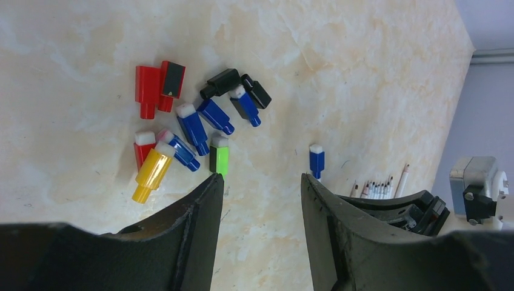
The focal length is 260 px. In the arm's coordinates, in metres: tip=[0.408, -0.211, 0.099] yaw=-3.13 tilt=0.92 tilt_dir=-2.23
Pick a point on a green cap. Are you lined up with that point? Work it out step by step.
Green cap: pixel (219, 159)
Where the gripper would land if lowered vertically: (202, 156)
Error right in the image ≈ 0.014 m
Error up in the image ≈ -0.004 m
Image right, in the arm's axes = (cos(yaw), sin(yaw)) = (cos(-3.13), sin(-3.13)) = (-1.000, -0.012)
Image up, in the arm's axes = (-sin(yaw), cos(yaw)) = (0.012, -1.000)
Move = error right × image right + error up × image up = 0.014 × (-1.000, -0.012) + (-0.004) × (0.012, -1.000) = (-0.014, 0.004) m
New position = tip + move = (0.408, -0.211) + (-0.014, 0.004) = (0.394, -0.207) m
Distance to move = √((-0.014)² + 0.004²) = 0.015 m
Lined up (within 0.02 m)? 0.015 < 0.02, so yes
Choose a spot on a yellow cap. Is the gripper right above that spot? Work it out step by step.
Yellow cap: pixel (151, 173)
Where the gripper would land if lowered vertically: (202, 156)
Error right in the image ≈ -0.042 m
Error up in the image ≈ -0.003 m
Image right, in the arm's axes = (cos(yaw), sin(yaw)) = (cos(-3.13), sin(-3.13)) = (-1.000, -0.012)
Image up, in the arm's axes = (-sin(yaw), cos(yaw)) = (0.012, -1.000)
Move = error right × image right + error up × image up = -0.042 × (-1.000, -0.012) + (-0.003) × (0.012, -1.000) = (0.042, 0.004) m
New position = tip + move = (0.408, -0.211) + (0.042, 0.004) = (0.450, -0.207) m
Distance to move = √(0.042² + 0.004²) = 0.042 m
Lined up (within 0.02 m)? 0.042 ≥ 0.02, so no
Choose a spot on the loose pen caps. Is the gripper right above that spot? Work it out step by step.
Loose pen caps: pixel (194, 124)
Where the gripper would land if lowered vertically: (202, 156)
Error right in the image ≈ -0.006 m
Error up in the image ≈ 0.026 m
Image right, in the arm's axes = (cos(yaw), sin(yaw)) = (cos(-3.13), sin(-3.13)) = (-1.000, -0.012)
Image up, in the arm's axes = (-sin(yaw), cos(yaw)) = (0.012, -1.000)
Move = error right × image right + error up × image up = -0.006 × (-1.000, -0.012) + 0.026 × (0.012, -1.000) = (0.006, -0.026) m
New position = tip + move = (0.408, -0.211) + (0.006, -0.026) = (0.414, -0.237) m
Distance to move = √(0.006² + (-0.026)²) = 0.027 m
Lined up (within 0.02 m)? 0.027 ≥ 0.02, so no
